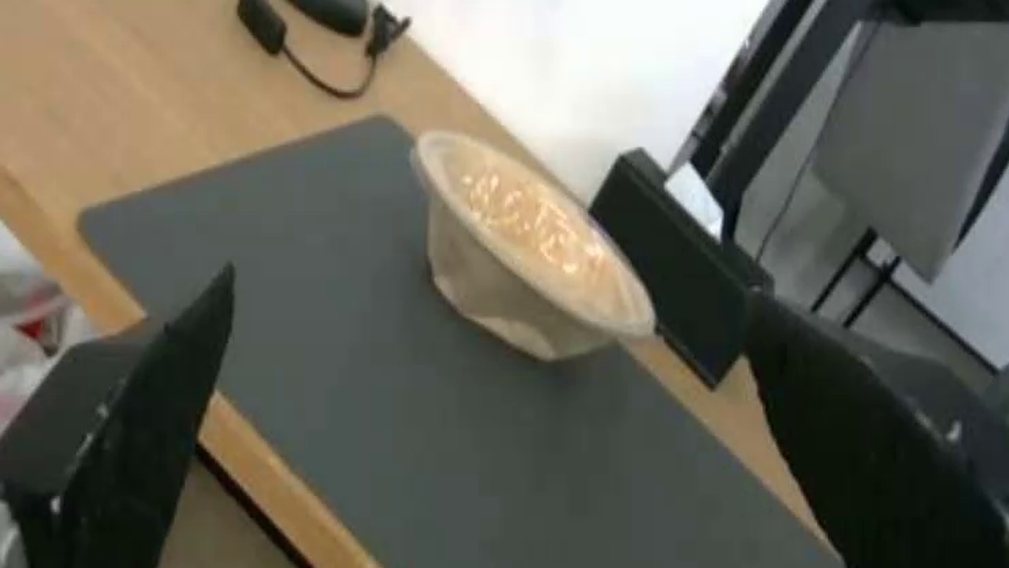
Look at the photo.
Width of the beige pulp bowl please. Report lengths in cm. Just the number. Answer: 17.6
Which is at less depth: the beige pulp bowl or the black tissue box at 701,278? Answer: beige pulp bowl
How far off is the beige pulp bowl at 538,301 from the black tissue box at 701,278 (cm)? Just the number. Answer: 31.4
